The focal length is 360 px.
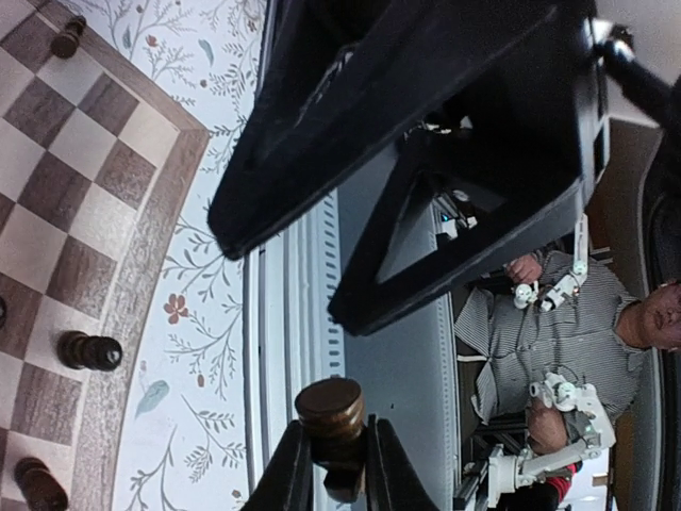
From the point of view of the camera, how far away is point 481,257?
0.305 ft

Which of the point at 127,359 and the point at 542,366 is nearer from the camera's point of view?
the point at 127,359

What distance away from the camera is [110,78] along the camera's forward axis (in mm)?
163

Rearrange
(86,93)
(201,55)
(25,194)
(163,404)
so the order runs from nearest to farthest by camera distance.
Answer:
(25,194) → (86,93) → (163,404) → (201,55)

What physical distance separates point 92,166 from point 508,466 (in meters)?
1.038

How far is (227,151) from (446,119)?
20.3cm

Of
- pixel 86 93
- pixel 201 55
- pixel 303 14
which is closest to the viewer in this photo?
pixel 303 14

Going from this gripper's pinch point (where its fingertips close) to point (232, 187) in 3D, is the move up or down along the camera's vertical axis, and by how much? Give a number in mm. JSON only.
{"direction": "up", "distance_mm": 65}

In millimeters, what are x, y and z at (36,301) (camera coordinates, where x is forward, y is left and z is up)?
(118, 129, -22)

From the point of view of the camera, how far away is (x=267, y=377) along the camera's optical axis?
10.32 inches

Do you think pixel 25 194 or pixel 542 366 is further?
pixel 542 366

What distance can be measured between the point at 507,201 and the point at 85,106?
198mm

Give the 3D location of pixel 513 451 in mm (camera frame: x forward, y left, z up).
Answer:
(824, -490, -561)

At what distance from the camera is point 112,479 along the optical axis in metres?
0.125

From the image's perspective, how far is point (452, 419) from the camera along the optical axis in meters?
0.624

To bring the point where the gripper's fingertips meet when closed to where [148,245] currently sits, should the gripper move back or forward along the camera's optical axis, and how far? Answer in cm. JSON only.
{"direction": "forward", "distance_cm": 8.2}

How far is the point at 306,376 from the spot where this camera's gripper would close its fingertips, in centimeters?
21.1

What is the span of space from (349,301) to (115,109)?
16.8cm

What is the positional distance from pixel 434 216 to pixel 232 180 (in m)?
0.718

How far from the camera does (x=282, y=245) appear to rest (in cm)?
31.0

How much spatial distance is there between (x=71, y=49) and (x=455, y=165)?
0.635ft

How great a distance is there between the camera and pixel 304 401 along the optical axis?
84mm

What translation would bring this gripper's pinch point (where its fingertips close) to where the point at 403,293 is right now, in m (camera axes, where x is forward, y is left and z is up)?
(0.006, -0.018, 0.040)

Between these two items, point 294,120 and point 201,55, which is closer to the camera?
point 294,120

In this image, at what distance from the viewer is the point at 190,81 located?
0.248 meters

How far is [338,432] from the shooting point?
7.8cm

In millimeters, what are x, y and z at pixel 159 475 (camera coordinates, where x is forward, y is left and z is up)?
(166, 104, -131)
